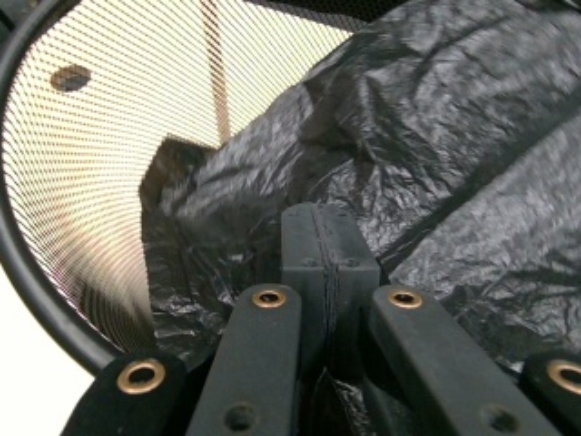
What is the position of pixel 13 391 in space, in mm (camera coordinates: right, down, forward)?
(-230, 144, 319)

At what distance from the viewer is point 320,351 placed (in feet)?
0.279

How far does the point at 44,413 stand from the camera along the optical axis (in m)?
0.313

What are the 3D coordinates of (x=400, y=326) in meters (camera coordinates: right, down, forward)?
(0.019, 0.018, 0.067)

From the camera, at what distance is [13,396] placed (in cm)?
31.7

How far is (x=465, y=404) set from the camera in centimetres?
4.9

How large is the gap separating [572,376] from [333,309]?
42mm

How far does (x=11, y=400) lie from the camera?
12.41 inches

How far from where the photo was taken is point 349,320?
0.277 feet

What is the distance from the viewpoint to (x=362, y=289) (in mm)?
82

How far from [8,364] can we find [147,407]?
0.371 m

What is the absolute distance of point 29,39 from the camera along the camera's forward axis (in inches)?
5.56
